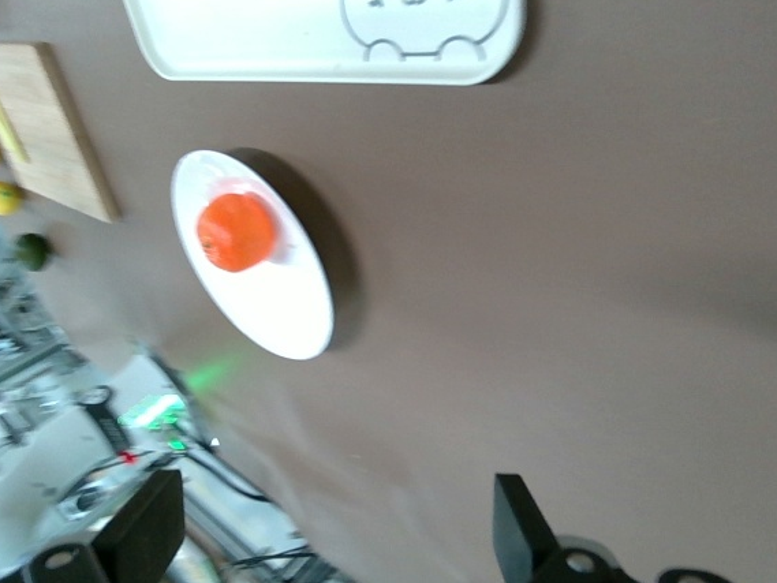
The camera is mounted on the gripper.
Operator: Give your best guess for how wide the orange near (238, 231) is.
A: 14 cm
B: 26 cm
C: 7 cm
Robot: C
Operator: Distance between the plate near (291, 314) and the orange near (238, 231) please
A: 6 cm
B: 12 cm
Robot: B
